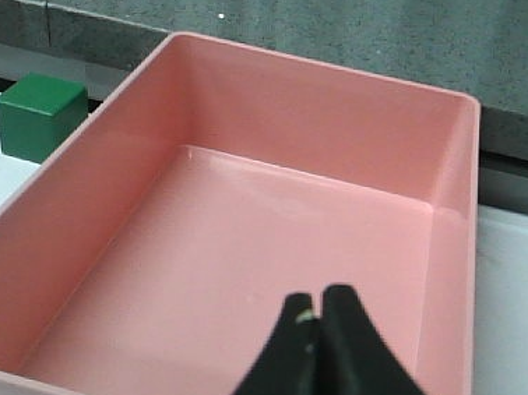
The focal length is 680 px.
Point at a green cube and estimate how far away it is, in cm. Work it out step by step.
Position in the image: (42, 108)
Opposite edges: (1, 147), (68, 81)
Apparent span = √((68 − 1)² + (147 − 81)²) = 94 px
Physical span ≈ 7.1 cm
Distance = focal length × physical span / apparent span = 680 × 7.1 / 94 = 51.4 cm
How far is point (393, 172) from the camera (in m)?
0.544
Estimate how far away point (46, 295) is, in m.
0.394
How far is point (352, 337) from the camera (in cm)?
9.5
